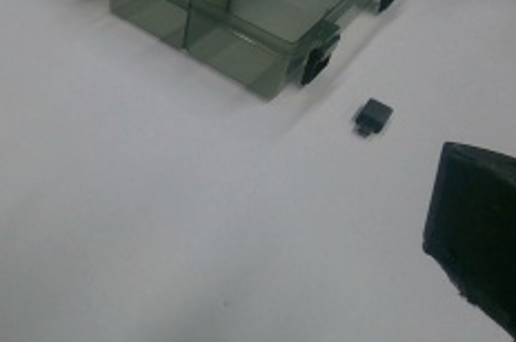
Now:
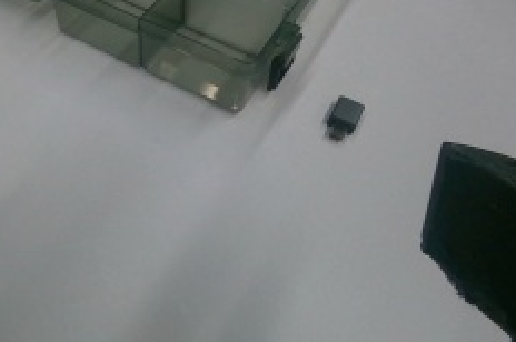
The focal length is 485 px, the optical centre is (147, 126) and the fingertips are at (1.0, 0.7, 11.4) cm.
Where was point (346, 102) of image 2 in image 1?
[375, 104]
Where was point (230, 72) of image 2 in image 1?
[272, 50]
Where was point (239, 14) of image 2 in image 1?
[280, 13]
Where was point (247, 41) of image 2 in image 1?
[287, 35]
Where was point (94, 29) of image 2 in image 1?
[145, 12]
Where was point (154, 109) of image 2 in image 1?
[191, 87]
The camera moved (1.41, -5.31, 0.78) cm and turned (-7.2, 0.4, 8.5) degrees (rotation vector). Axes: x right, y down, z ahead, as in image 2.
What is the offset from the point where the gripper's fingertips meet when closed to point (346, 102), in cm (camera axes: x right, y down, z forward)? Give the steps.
Same point in image 1: (375, 104)
Lens distortion: small
Without the rotation = (375, 104) rotated by (7.2, -0.4, -8.5) degrees = (365, 9)
Shift in y = 9 − 102 = -93 px
Pixels from centre = 9 − 126 = -117 px
Depth = (focal length × move down − pixels from centre × move ahead) / shift = (485 × (-5.31) − (-117) × 0.78) / (-93) = (-2575.35 − (-91.26)) / (-93) = -2484.09 / (-93) = 26.7 cm
Right of the camera = (x − centre x) × depth / focal length = (346 − 147) × 26.7 / 485 = 11.0 cm
Down from the camera = (y − centre y) × depth / focal length = (102 − 126) × 26.7 / 485 = -1.3 cm
From the fingertips = (right, down, depth) − fingertips = (11.0, -1.3, 26.7) − (1.0, 0.7, 11.4) = (10.0, -2.0, 15.3) cm
Between the fingers? no
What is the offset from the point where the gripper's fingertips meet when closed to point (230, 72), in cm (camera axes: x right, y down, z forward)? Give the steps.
Same point in image 1: (272, 50)
Lens distortion: small
Without the rotation = (272, 50) rotated by (7.2, -0.4, -8.5) degrees = (255, -32)
Shift in y = -32 − 72 = -104 px
Pixels from centre = -32 − 126 = -158 px
Depth = (focal length × move down − pixels from centre × move ahead) / shift = (485 × (-5.31) − (-158) × 0.78) / (-104) = (-2575.35 − (-123.24)) / (-104) = -2452.11 / (-104) = 23.6 cm
Right of the camera = (x − centre x) × depth / focal length = (230 − 147) × 23.6 / 485 = 4.0 cm
Down from the camera = (y − centre y) × depth / focal length = (72 − 126) × 23.6 / 485 = -2.6 cm
From the fingertips = (right, down, depth) − fingertips = (4.0, -2.6, 23.6) − (1.0, 0.7, 11.4) = (3.0, -3.3, 12.2) cm
Between the fingers? no
